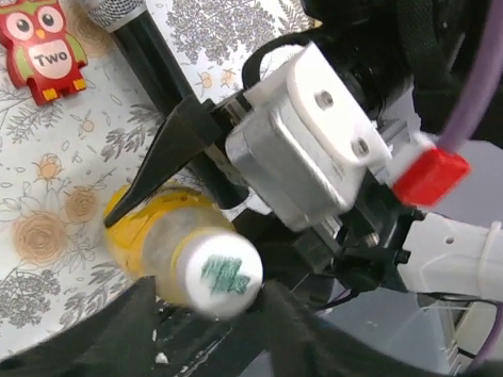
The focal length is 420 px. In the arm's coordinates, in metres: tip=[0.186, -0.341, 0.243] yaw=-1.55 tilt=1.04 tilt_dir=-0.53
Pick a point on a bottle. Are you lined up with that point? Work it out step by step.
Bottle: at (176, 240)
Where the gripper would land if it went straight down: (19, 252)
Error right in the image ~ 0.000 m
Error up in the image ~ 0.017 m
Image right, in the arm's axes = (cos(yaw), sin(yaw)) = (cos(-1.55), sin(-1.55)) = (0.021, -1.000)
Image up, in the arm's axes = (-sin(yaw), cos(yaw)) = (1.000, 0.021)
Move = error right * image right + error up * image up = 0.000 * (0.021, -1.000) + 0.017 * (1.000, 0.021) = (0.017, 0.000) m
New position = tip + move = (0.186, -0.341) + (0.017, 0.000) = (0.203, -0.341) m
Distance to move = sqrt(0.017**2 + 0.000**2) = 0.017 m
Lined up (within 0.02 m)? 0.017 < 0.02, so yes
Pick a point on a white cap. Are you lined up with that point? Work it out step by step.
White cap: at (218, 266)
Where the gripper would land if it went straight down: (19, 252)
Error right in the image ~ 0.002 m
Error up in the image ~ 0.008 m (as if seen from straight overhead; perspective puts the point's pixel below the landing spot)
Image right, in the arm's axes = (cos(yaw), sin(yaw)) = (cos(-1.55), sin(-1.55)) = (0.021, -1.000)
Image up, in the arm's axes = (-sin(yaw), cos(yaw)) = (1.000, 0.021)
Move = error right * image right + error up * image up = 0.002 * (0.021, -1.000) + 0.008 * (1.000, 0.021) = (0.008, -0.002) m
New position = tip + move = (0.186, -0.341) + (0.008, -0.002) = (0.194, -0.343) m
Distance to move = sqrt(0.008**2 + (-0.002)**2) = 0.008 m
Lined up (within 0.02 m)? 0.008 < 0.02, so yes
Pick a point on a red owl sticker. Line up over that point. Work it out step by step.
Red owl sticker: at (46, 56)
Where the gripper would land if it went straight down: (19, 252)
Error right in the image ~ 0.012 m
Error up in the image ~ 0.141 m
Image right, in the arm's axes = (cos(yaw), sin(yaw)) = (cos(-1.55), sin(-1.55)) = (0.021, -1.000)
Image up, in the arm's axes = (-sin(yaw), cos(yaw)) = (1.000, 0.021)
Move = error right * image right + error up * image up = 0.012 * (0.021, -1.000) + 0.141 * (1.000, 0.021) = (0.141, -0.009) m
New position = tip + move = (0.186, -0.341) + (0.141, -0.009) = (0.327, -0.350) m
Distance to move = sqrt(0.141**2 + (-0.009)**2) = 0.141 m
Lined up to begin with (within 0.02 m)? 0.141 >= 0.02, so no
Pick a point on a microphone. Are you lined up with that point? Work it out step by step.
Microphone: at (114, 3)
Where the gripper would land if it went straight down: (19, 252)
Error right in the image ~ 0.051 m
Error up in the image ~ 0.181 m
Image right, in the arm's axes = (cos(yaw), sin(yaw)) = (cos(-1.55), sin(-1.55)) = (0.021, -1.000)
Image up, in the arm's axes = (-sin(yaw), cos(yaw)) = (1.000, 0.021)
Move = error right * image right + error up * image up = 0.051 * (0.021, -1.000) + 0.181 * (1.000, 0.021) = (0.182, -0.047) m
New position = tip + move = (0.186, -0.341) + (0.182, -0.047) = (0.368, -0.388) m
Distance to move = sqrt(0.182**2 + (-0.047)**2) = 0.188 m
Lined up (within 0.02 m)? 0.188 >= 0.02, so no
